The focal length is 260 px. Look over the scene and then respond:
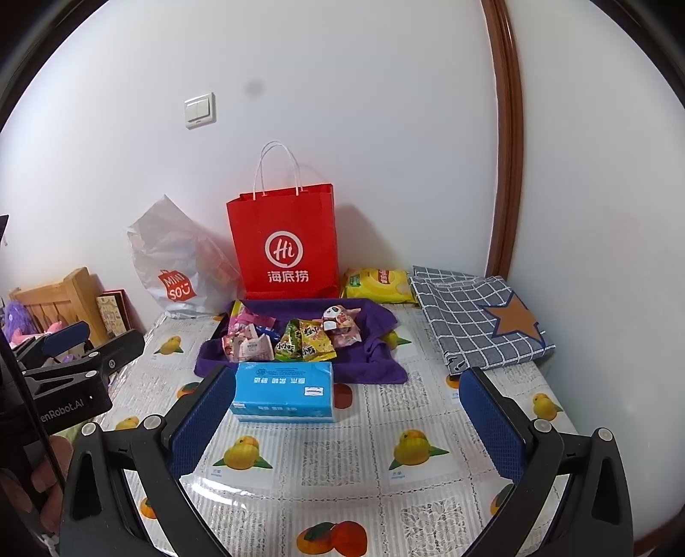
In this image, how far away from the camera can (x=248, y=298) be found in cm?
61.2

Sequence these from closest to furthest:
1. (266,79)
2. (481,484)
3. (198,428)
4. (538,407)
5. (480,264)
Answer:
(198,428)
(481,484)
(538,407)
(266,79)
(480,264)

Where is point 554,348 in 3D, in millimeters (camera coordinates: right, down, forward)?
(439, 120, 425)

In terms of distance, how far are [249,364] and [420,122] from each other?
0.640 meters

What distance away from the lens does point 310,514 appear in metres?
0.232

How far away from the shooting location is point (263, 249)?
547 mm

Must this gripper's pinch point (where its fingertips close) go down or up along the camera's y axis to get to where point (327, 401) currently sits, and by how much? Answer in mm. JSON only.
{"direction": "down", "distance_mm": 112}

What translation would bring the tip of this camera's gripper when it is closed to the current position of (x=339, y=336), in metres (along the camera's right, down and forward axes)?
(-0.016, 0.046, 0.352)

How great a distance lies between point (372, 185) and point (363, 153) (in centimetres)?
8.5

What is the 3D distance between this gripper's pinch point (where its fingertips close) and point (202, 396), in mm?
73

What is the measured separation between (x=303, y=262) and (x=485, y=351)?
410 millimetres

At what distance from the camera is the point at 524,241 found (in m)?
0.574

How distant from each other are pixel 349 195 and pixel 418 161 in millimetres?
197

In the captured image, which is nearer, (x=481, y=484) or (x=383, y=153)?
(x=481, y=484)

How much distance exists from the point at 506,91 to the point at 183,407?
32.05 inches

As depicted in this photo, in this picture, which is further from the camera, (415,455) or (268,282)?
(268,282)

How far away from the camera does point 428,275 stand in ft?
2.202

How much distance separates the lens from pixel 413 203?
63.4 centimetres

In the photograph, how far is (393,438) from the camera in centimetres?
33.2

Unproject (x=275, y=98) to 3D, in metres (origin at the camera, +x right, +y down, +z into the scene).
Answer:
(-0.173, -0.458, 0.487)

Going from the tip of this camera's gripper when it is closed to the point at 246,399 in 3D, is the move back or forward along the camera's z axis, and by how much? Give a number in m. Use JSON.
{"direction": "forward", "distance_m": 0.203}

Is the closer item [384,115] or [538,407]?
[538,407]

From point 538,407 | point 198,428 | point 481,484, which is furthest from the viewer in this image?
point 538,407

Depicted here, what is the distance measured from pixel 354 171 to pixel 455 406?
0.546 metres

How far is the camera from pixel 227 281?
595 millimetres

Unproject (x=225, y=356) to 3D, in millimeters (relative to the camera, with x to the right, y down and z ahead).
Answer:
(-244, 130, 478)

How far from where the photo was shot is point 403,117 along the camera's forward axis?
525 mm
